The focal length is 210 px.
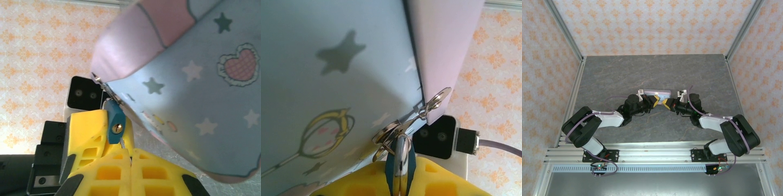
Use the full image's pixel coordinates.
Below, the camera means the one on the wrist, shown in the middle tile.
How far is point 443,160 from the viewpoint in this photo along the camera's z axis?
20.3 cm

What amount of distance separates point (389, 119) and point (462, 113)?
0.624 metres

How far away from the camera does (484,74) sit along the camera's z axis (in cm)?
66.2

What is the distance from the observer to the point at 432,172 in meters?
0.080

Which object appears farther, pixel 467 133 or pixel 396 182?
pixel 467 133

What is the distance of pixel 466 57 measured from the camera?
2.239 feet

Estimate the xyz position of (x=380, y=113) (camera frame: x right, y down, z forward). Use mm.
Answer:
(-3, 5, 68)

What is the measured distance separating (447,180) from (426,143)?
133 millimetres

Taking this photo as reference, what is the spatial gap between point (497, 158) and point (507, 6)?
0.474 meters

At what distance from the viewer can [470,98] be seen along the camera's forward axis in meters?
0.659

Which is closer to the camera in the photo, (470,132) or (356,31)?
(356,31)

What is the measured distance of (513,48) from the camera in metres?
0.655

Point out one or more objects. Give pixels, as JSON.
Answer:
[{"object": "pastel blue-and-pink rectangular tin", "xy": [306, 44]}]

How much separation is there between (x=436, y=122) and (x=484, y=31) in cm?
59.5

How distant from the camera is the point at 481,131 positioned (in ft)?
2.090

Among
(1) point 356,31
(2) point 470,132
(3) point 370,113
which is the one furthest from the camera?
(2) point 470,132

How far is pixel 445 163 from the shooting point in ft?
0.663

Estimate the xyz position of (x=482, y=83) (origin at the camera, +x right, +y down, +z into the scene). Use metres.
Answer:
(0.286, -0.045, 0.659)
